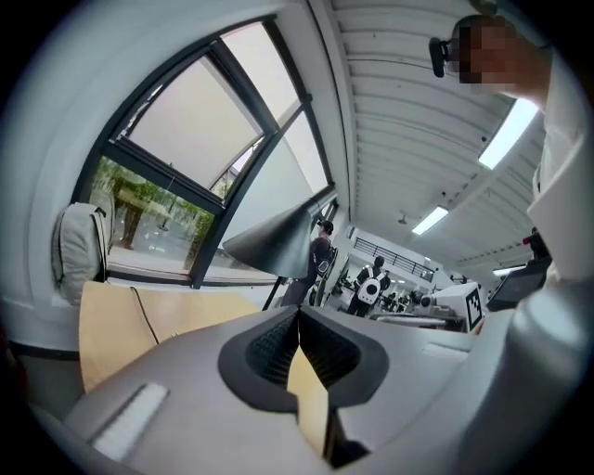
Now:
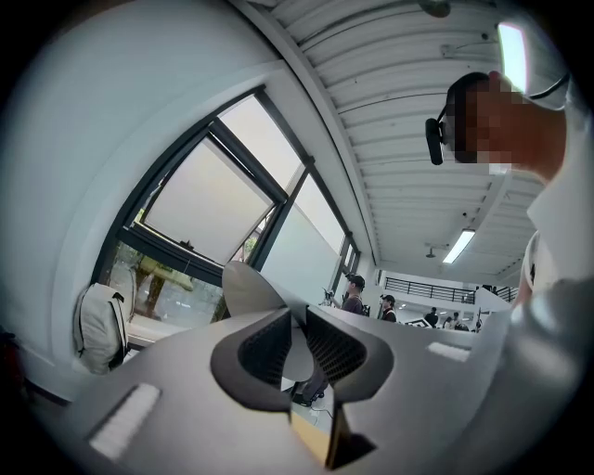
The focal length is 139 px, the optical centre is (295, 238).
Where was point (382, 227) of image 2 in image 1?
[364, 185]
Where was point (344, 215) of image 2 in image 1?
[330, 164]
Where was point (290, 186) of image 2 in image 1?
[283, 119]
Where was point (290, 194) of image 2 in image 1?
[281, 126]
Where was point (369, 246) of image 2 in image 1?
[348, 201]
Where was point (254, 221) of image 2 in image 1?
[241, 148]
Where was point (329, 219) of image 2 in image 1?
[315, 164]
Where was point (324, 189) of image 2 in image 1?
[315, 131]
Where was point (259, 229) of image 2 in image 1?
[245, 157]
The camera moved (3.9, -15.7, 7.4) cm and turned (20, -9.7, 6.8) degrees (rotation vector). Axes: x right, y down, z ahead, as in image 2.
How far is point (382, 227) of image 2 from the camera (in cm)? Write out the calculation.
In image 1: (364, 185)
Lens distortion: too large to triangulate
Depth ≈ 262.5 cm
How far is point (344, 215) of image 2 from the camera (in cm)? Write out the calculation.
In image 1: (330, 164)
Lens distortion: too large to triangulate
Depth ≈ 233.0 cm
